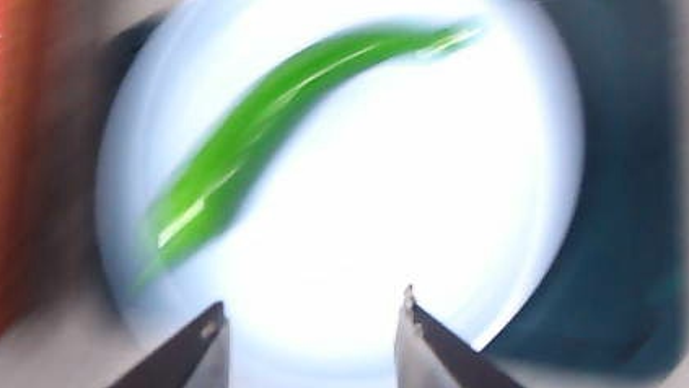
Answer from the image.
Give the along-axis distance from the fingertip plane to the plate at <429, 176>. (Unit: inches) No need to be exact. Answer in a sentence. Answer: The plate at <429, 176> lies ahead of the gripper tips, along the gripper axis, by 7in.
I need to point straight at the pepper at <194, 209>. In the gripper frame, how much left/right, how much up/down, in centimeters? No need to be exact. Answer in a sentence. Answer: To center the pepper at <194, 209> on the tool axis, the gripper moves 5cm to the left and 6cm down.
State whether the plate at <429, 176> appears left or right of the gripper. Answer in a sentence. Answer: The plate at <429, 176> is positioned to the gripper's right.
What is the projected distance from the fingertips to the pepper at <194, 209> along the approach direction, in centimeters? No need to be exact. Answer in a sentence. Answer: The gripper's remaining advance to be level with the pepper at <194, 209> is 19cm.
